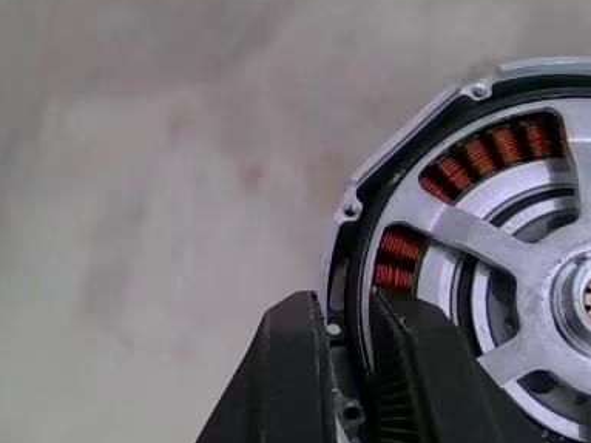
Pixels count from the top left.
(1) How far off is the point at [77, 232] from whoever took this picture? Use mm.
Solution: 181
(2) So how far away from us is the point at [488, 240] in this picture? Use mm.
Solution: 103
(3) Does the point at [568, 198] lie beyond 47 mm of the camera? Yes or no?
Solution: yes
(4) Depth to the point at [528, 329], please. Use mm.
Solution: 97
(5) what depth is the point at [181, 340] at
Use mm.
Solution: 163
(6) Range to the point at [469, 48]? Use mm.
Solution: 155
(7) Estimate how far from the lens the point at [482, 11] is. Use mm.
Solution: 156
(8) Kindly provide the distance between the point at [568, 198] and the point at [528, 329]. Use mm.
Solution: 26
